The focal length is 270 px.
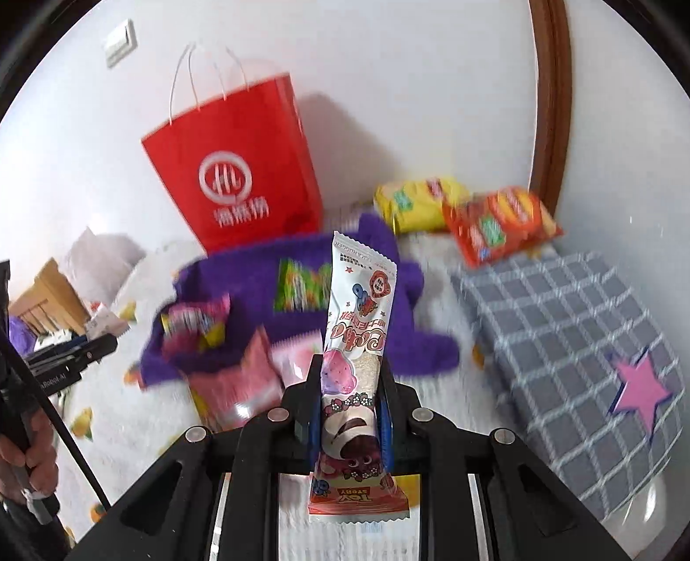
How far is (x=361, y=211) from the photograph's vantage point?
1.655 feet

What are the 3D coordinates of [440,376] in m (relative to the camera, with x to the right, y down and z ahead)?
(0.095, 0.095, 0.243)

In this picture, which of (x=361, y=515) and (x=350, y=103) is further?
(x=350, y=103)

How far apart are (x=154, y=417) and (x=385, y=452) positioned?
0.334m

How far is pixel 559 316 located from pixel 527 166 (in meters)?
0.402

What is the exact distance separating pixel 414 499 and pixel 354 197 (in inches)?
19.78

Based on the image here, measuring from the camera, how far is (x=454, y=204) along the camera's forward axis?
0.371 meters

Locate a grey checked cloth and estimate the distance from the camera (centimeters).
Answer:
(564, 338), 21.1 centimeters

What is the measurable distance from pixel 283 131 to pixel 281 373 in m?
0.296

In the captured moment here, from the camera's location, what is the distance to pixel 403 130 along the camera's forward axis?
1.405 ft

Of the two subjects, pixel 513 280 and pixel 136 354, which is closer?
pixel 513 280

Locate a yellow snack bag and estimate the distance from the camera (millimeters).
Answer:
(415, 202), 407 millimeters

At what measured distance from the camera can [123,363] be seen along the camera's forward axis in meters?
0.318

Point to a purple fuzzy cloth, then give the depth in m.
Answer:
(408, 285), 0.292 m

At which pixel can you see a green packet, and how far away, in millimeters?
(301, 285), 309 millimeters

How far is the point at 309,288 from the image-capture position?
1.021ft

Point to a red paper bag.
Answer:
[240, 180]

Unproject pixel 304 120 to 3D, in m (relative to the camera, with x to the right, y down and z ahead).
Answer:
(-0.071, -0.282, 0.411)

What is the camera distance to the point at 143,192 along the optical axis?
0.467m

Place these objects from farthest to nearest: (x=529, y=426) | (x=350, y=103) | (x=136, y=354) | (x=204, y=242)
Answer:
(x=204, y=242) > (x=350, y=103) > (x=136, y=354) > (x=529, y=426)

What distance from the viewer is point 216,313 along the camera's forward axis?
0.313m

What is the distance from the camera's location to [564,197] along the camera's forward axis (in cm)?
41.2
